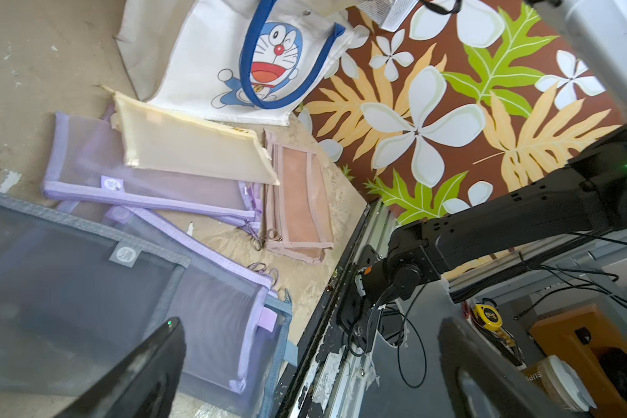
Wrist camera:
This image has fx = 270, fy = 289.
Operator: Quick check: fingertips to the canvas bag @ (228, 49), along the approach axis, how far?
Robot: 35.1 cm
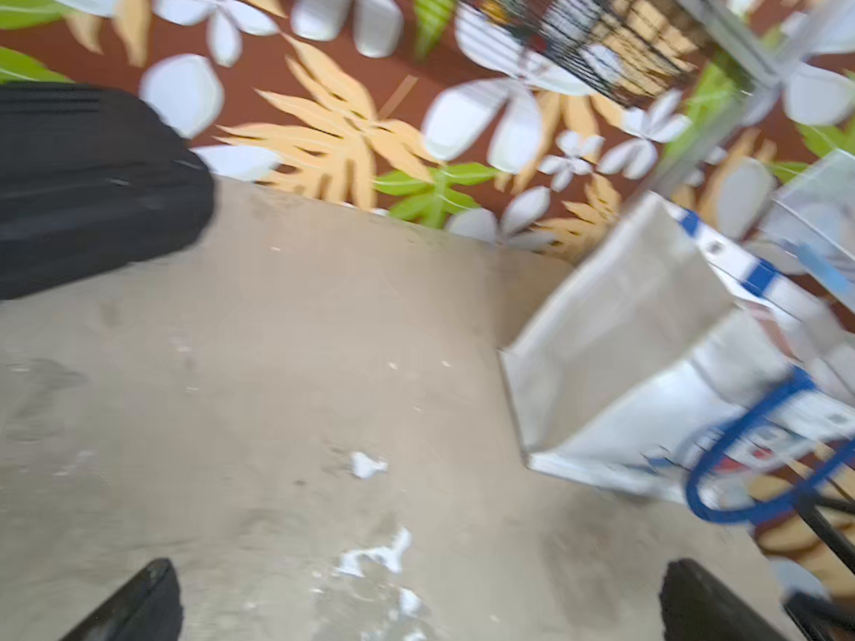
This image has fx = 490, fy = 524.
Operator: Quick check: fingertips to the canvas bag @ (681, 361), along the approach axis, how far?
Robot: 28.0 cm
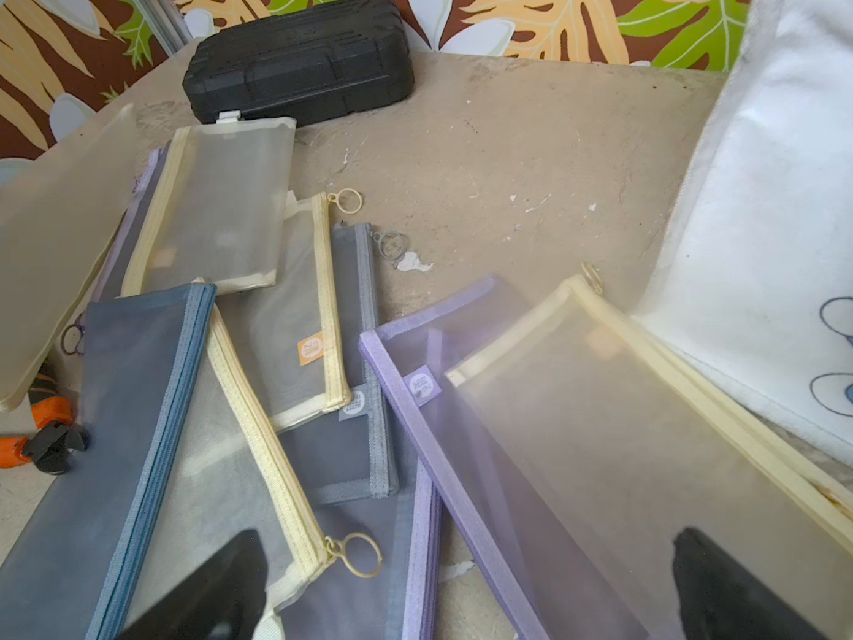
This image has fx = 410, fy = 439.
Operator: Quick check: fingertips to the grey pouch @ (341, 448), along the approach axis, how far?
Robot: 12.7 cm
